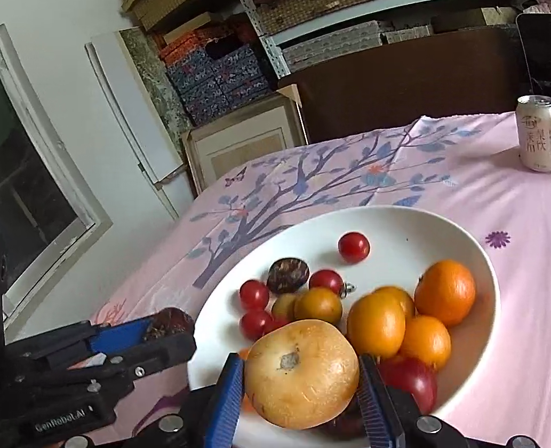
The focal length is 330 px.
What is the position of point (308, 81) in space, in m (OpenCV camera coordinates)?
(0.118, -0.569, 1.220)

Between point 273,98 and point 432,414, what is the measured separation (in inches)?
51.04

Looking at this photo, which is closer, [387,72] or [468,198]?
[468,198]

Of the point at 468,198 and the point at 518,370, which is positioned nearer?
the point at 518,370

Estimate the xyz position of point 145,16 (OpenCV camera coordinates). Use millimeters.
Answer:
(-672, -1085, 1345)

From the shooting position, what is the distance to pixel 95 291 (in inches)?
48.32

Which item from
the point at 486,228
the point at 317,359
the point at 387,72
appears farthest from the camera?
the point at 387,72

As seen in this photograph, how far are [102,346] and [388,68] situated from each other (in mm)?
1182

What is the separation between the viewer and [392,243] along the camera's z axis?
0.305 m

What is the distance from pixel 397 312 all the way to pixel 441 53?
1084 mm

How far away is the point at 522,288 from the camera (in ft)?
0.668

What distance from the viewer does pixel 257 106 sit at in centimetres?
133.2

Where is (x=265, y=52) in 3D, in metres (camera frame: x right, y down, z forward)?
(-0.056, -0.749, 1.291)

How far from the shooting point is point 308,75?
120.5 centimetres

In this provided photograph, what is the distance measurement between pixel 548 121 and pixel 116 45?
1691 mm

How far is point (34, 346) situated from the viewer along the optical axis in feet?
0.535

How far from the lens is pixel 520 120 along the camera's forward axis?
1.011 feet

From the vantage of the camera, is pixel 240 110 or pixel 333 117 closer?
pixel 333 117

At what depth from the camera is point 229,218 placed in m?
0.566

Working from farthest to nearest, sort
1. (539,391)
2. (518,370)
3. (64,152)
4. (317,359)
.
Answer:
1. (64,152)
2. (518,370)
3. (539,391)
4. (317,359)

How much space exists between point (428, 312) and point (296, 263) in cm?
14.6

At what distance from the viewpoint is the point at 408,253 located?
288 mm

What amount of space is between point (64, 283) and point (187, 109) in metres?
1.055
